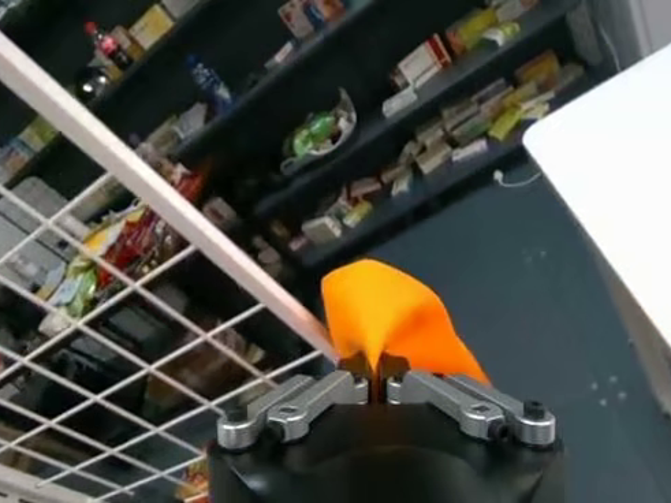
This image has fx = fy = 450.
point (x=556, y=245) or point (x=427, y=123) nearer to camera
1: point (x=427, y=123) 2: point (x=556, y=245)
2
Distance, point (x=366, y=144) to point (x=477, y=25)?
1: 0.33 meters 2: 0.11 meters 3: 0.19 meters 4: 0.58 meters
4
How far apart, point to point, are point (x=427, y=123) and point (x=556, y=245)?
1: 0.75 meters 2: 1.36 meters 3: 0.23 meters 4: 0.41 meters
1
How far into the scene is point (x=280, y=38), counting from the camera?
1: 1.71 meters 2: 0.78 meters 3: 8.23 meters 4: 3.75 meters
1
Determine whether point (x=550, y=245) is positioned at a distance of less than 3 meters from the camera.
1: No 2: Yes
2
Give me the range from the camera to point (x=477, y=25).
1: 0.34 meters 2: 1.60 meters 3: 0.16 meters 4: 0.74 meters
2
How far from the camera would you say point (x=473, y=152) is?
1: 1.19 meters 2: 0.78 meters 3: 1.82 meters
3
